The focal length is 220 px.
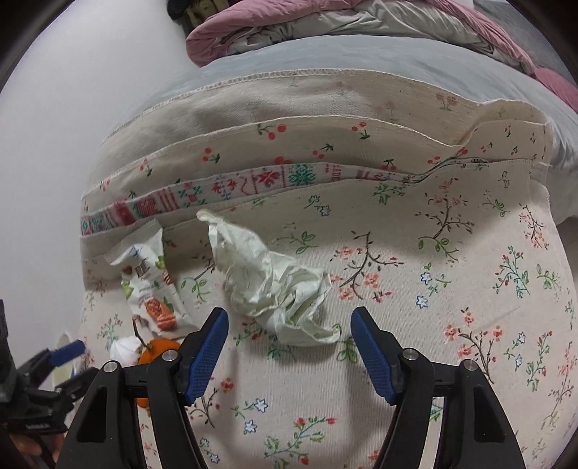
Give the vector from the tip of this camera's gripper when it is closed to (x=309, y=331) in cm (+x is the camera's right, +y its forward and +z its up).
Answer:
(1.1, -0.3, -1.0)

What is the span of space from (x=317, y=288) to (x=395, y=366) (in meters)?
0.07

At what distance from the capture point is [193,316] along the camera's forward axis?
0.17 m

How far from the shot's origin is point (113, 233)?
0.15 metres

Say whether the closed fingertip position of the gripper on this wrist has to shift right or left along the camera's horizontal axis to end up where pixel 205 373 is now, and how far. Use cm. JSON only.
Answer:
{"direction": "left", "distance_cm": 3.6}

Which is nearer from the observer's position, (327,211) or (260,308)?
(260,308)

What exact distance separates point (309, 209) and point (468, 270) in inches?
5.37

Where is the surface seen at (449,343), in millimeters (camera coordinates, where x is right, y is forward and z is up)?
(106, 110, -59)

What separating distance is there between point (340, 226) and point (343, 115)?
0.09 m

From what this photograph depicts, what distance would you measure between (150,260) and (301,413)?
0.510 feet

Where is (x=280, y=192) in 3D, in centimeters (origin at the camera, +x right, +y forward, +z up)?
(-0.7, 15.9, 4.5)

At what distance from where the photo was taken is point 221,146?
126mm

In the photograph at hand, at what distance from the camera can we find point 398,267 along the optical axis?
0.15 metres

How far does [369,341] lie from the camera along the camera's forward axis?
0.09 meters

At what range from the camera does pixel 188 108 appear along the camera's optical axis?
0.12m

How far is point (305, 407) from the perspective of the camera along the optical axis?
0.12 m

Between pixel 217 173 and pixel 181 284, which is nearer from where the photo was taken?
pixel 217 173

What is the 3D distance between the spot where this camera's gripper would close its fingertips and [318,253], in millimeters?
57

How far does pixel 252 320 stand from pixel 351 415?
3.73 inches

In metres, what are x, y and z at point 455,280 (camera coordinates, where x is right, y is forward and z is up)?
(0.120, 0.128, -0.019)

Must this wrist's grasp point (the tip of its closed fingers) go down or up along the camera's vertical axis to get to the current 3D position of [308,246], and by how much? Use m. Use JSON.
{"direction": "up", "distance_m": 0.042}

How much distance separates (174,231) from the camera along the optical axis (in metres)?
0.16

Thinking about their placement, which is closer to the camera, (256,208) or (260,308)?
(260,308)

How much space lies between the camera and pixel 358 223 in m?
0.17

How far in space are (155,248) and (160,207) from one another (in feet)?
0.11
